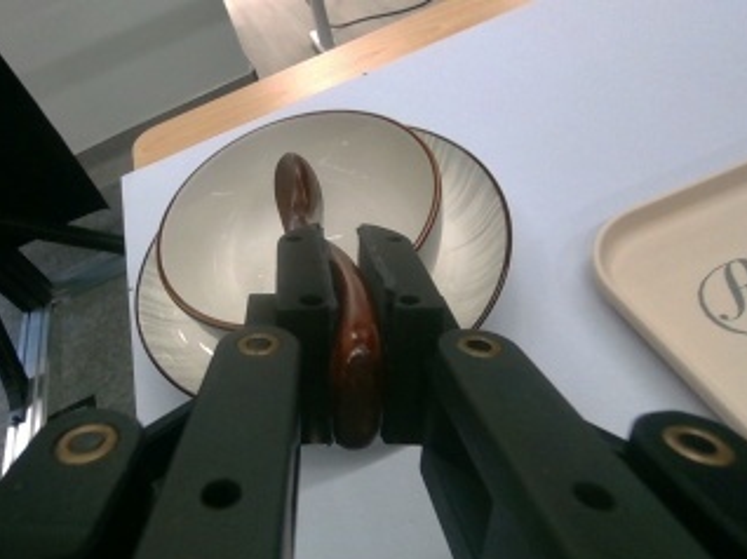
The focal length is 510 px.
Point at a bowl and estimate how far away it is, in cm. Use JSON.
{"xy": [369, 158], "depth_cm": 22.4}
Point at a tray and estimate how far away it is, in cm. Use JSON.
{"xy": [698, 259], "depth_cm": 21.3}
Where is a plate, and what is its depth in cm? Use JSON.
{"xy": [468, 271], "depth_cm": 22.4}
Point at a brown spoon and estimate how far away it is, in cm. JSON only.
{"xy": [355, 358], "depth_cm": 8.5}
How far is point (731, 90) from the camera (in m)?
0.273
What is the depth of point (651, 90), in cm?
29.0
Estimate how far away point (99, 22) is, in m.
1.480
